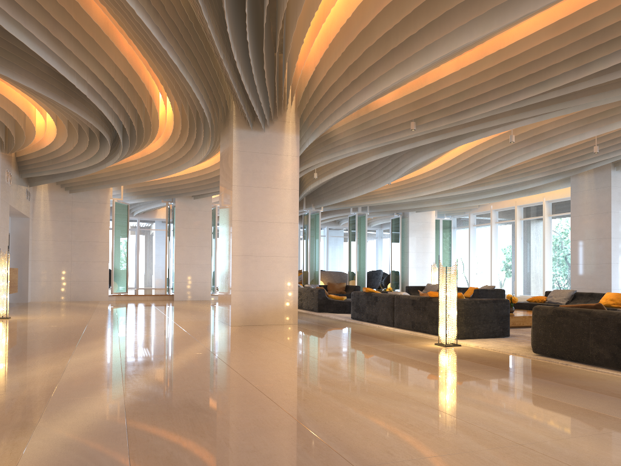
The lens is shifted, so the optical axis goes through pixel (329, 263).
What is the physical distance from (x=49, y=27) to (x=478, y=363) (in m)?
6.06

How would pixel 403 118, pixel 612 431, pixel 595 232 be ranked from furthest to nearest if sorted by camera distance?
pixel 595 232
pixel 403 118
pixel 612 431

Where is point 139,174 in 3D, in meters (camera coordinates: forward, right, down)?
(15.05, -5.30, -2.51)

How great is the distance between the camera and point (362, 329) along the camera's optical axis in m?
9.19

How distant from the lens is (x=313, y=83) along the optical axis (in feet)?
28.2

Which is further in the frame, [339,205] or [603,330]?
[339,205]

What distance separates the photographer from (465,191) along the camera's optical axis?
16715 millimetres

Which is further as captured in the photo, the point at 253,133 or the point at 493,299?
the point at 253,133

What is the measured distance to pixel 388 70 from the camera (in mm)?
6989

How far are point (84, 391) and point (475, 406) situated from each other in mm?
2943

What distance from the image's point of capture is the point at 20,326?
29.9ft

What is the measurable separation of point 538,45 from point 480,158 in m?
6.08

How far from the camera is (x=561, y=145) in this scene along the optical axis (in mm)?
10721

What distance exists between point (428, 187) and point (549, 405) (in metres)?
13.4

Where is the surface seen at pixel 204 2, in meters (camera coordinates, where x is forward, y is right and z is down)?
(5.31, -1.23, -2.59)

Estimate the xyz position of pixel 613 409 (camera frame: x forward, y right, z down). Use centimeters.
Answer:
(375, 198, 101)

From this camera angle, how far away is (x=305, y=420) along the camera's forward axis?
11.1 ft

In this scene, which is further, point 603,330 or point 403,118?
point 403,118

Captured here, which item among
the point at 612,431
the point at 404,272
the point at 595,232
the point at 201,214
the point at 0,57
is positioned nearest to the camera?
the point at 612,431

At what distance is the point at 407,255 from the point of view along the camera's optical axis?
865 inches

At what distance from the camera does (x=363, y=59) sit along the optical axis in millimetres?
7270

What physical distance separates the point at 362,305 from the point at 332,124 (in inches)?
137

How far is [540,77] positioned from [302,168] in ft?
22.8
